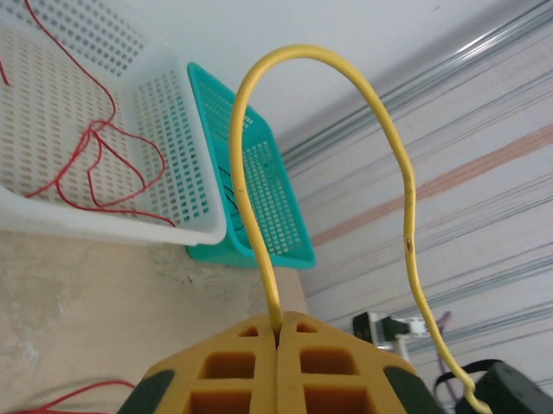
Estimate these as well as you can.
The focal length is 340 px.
pixel 248,27 vs pixel 408,36 closest - pixel 248,27
distant one of pixel 517,229, pixel 47,346 - pixel 517,229
pixel 504,33 or pixel 86,64 nearer camera - pixel 86,64
pixel 123,321 z-depth - 36 centimeters
est. distance pixel 248,27 to pixel 47,346 - 58 centimeters
